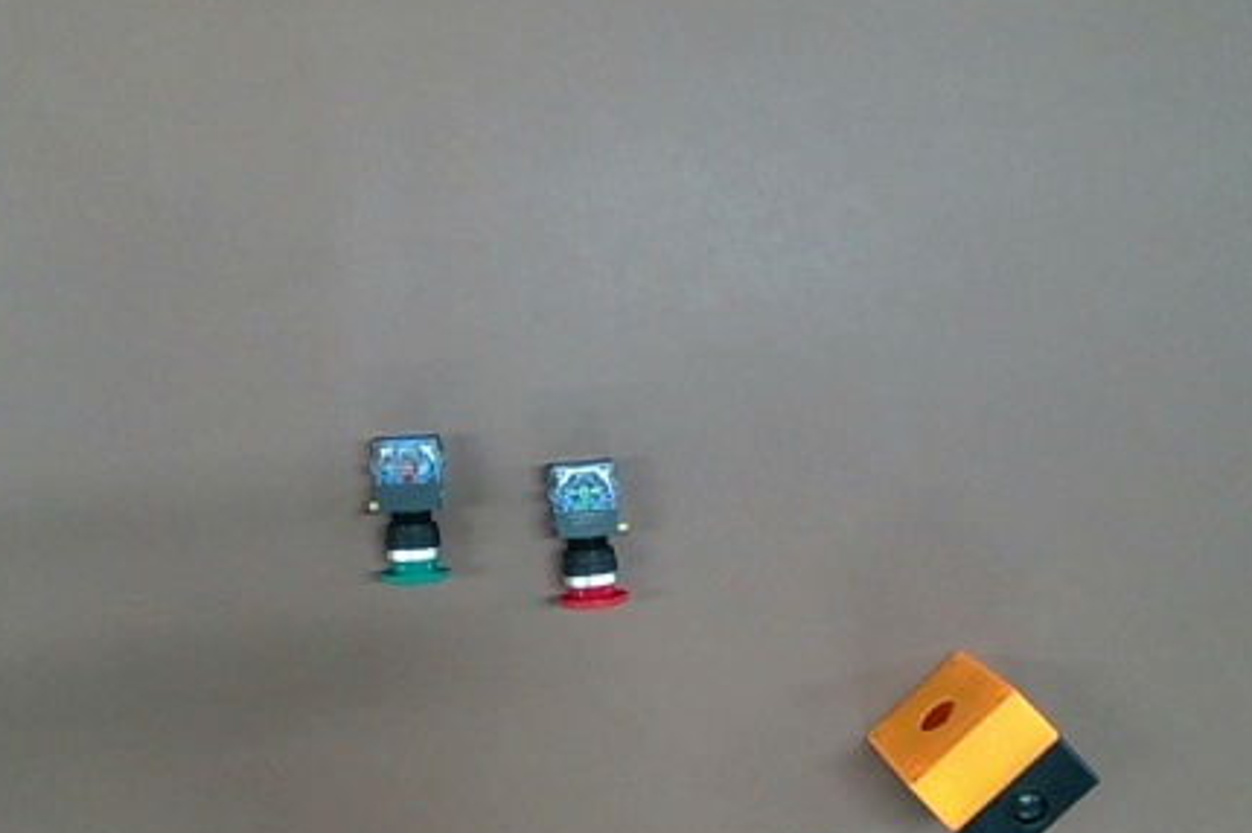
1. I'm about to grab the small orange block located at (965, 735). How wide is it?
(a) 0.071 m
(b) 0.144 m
a
